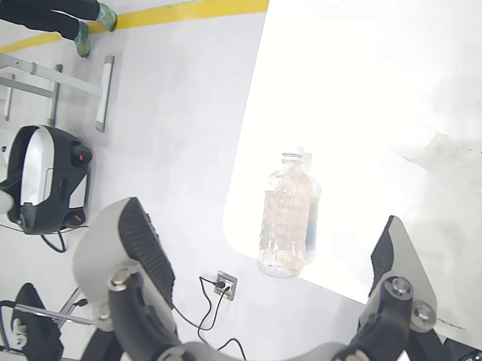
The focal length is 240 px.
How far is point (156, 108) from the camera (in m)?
1.320
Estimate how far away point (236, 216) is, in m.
0.415
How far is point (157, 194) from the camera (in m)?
1.332
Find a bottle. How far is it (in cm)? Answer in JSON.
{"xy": [288, 188], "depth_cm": 34.5}
